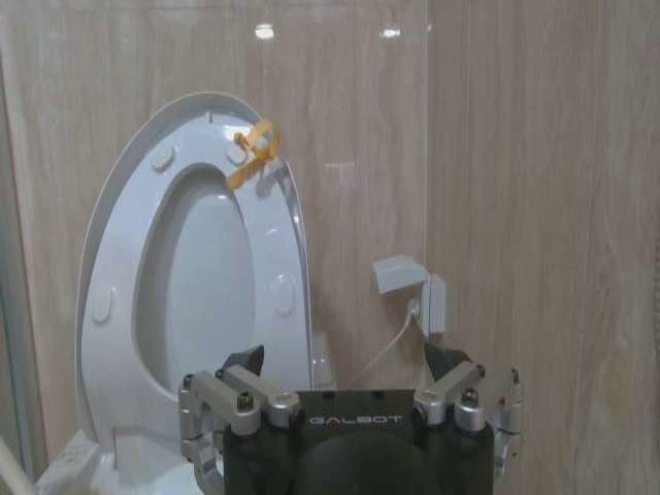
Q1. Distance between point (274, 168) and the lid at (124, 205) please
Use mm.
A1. About 271 mm.

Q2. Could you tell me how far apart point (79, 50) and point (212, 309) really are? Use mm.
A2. About 660 mm.

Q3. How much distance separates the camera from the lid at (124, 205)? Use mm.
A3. About 586 mm.

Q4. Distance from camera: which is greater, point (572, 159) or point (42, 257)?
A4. Point (42, 257).

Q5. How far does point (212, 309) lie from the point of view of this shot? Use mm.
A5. About 609 mm.

